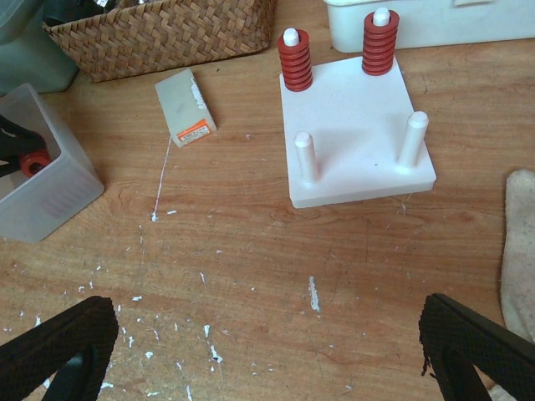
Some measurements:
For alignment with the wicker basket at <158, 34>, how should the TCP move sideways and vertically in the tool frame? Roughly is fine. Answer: 129 mm left, then 74 mm up
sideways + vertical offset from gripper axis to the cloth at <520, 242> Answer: 183 mm right, then 61 mm down
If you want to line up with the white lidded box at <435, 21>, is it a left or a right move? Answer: right
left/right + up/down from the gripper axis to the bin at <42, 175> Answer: 204 mm left, then 39 mm down
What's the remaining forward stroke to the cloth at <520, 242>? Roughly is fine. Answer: 127 mm
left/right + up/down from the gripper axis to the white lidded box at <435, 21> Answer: 160 mm right, then 86 mm up
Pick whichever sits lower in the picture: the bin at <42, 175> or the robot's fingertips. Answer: the robot's fingertips
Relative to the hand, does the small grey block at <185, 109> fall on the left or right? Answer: left
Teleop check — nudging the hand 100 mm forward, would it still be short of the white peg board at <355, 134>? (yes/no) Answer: yes
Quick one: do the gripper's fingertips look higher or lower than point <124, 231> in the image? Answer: lower
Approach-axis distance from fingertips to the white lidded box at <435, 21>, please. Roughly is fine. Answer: 288 mm
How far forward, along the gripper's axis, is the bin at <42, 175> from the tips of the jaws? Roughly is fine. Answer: 192 mm
